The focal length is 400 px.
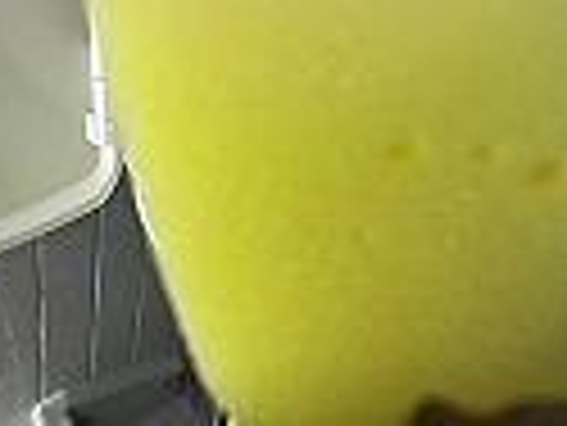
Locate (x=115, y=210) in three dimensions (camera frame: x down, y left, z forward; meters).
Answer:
(-0.003, 0.266, 0.648)

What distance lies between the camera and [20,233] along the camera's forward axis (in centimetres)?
24.7

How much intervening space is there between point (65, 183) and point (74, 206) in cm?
1.6

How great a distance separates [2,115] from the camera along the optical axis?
0.242 meters

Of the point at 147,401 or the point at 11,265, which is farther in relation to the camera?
the point at 147,401

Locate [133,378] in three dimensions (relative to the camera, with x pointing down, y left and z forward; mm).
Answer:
(340, 305, 826)

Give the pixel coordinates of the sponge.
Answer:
[392,206]

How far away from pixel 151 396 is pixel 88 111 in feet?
2.570

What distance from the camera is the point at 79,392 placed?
75.4 centimetres

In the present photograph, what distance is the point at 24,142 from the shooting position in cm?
25.0

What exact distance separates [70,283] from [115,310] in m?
0.117

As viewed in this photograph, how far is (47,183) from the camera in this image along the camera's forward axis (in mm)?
257

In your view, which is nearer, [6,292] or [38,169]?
[38,169]

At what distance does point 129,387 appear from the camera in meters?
0.810

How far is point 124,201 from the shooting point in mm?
650

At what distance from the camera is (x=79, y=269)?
65.1 centimetres

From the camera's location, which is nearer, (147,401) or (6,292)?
(6,292)

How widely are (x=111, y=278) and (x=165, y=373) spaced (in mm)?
296
